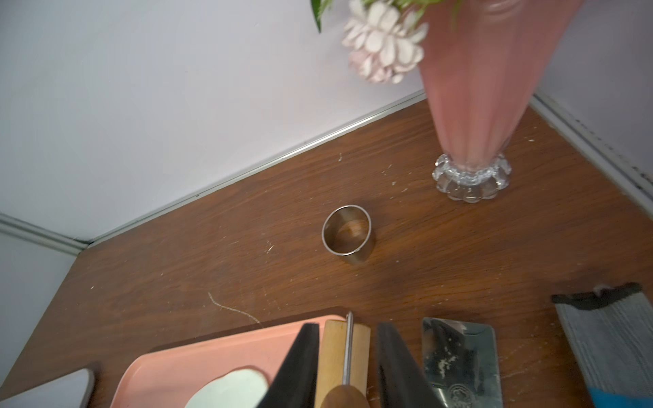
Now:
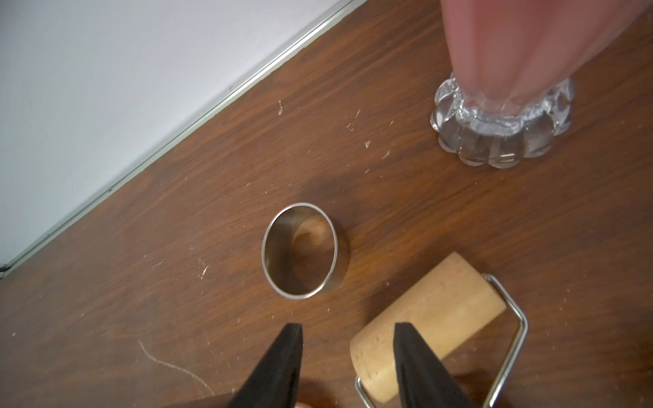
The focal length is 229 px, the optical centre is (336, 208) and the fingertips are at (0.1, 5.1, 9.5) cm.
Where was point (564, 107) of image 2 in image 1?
[503, 175]
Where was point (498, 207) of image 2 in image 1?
[467, 223]
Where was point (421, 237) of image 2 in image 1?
[421, 236]
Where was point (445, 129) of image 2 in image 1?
[440, 179]
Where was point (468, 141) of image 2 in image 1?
[452, 186]
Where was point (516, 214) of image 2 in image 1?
[476, 228]
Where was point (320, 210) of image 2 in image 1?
[364, 210]
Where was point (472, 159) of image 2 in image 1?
[454, 197]
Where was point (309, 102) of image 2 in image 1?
[359, 156]
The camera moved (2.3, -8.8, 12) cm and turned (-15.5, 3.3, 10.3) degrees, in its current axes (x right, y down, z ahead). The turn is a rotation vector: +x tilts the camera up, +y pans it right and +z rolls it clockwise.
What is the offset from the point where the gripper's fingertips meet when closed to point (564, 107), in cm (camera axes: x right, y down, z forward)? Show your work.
Same point in image 1: (503, 175)
Lens distortion: small
Without the rotation = (503, 175) rotated by (15.5, -3.3, -10.3) degrees = (484, 79)
Shift in x = 484 - 564 = -80 px
Pixels from centre = 484 - 336 = 148 px
Depth = (focal length * move right - pixels from centre * move ahead) / shift = (229 * 2.3 - 148 * 12) / (-80) = (526.7 - 1776) / (-80) = -1249.3 / (-80) = 15.6 cm
Right of the camera ≈ 15.5 cm
Down from the camera ≈ -6.4 cm
Offset = (right, down, depth) - fingertips = (15.5, -6.4, 15.6) - (0.1, 5.1, 9.5) = (15.4, -11.5, 6.1) cm
Between the fingers? no
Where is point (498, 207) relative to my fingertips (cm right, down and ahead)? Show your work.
Same point in image 1: (467, 223)
Lens distortion: small
Without the rotation = (467, 223) rotated by (15.5, -3.3, -10.3) degrees = (449, 138)
Shift in y = 138 - 207 = -69 px
Pixels from centre = 138 - 208 = -70 px
Depth = (focal length * move down - pixels from centre * move ahead) / shift = (229 * (-8.8) - (-70) * 12) / (-69) = (-2015.2 - (-840)) / (-69) = -1175.2 / (-69) = 17.0 cm
Right of the camera = (x - centre x) * depth / focal length = (498 - 336) * 17.0 / 229 = 12.0 cm
Down from the camera = (y - centre y) * depth / focal length = (207 - 208) * 17.0 / 229 = -0.1 cm
Offset = (right, down, depth) - fingertips = (12.0, -0.1, 17.0) - (0.1, 5.1, 9.5) = (11.9, -5.2, 7.5) cm
Between the fingers? no
